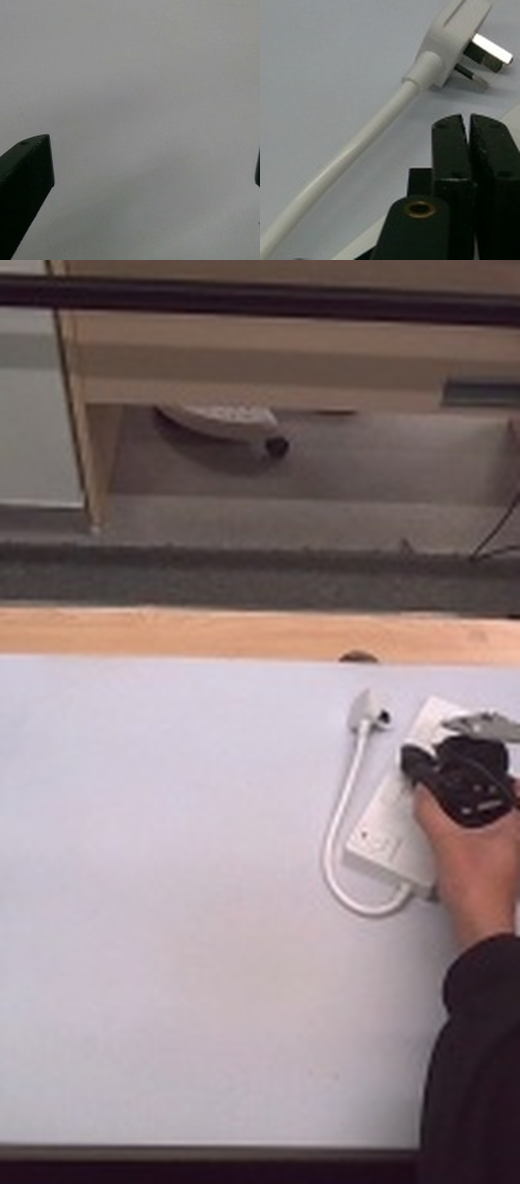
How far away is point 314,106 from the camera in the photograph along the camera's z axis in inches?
7.42

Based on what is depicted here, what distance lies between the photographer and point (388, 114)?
0.479 feet

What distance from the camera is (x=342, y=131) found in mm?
174

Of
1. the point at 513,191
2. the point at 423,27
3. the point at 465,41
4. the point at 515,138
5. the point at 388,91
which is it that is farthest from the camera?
the point at 423,27

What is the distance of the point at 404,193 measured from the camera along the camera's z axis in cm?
14.7

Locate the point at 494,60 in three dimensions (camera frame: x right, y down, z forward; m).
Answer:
(0.045, -0.030, 0.161)

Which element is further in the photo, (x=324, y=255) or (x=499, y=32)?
(x=499, y=32)

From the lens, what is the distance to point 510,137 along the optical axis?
0.089 meters

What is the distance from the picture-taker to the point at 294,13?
247 mm

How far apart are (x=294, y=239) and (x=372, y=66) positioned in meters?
0.095

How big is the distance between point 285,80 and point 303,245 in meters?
0.095

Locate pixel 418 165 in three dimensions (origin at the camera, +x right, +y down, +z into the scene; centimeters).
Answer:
(1.2, 1.4, 15.4)

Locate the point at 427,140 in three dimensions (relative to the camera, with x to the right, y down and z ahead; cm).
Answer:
(1.6, 0.4, 16.1)

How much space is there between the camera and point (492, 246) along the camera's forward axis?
75 millimetres

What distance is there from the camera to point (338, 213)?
14.8 cm

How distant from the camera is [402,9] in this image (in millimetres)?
227

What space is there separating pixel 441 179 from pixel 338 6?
192mm

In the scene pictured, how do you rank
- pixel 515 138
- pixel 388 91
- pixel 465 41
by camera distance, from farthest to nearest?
pixel 388 91 → pixel 465 41 → pixel 515 138

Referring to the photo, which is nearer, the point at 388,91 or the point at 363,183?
the point at 363,183

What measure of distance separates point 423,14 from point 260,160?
0.389ft

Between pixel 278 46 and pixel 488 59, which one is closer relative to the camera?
pixel 488 59

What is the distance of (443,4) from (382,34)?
0.041 metres

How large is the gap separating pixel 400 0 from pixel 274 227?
0.515ft
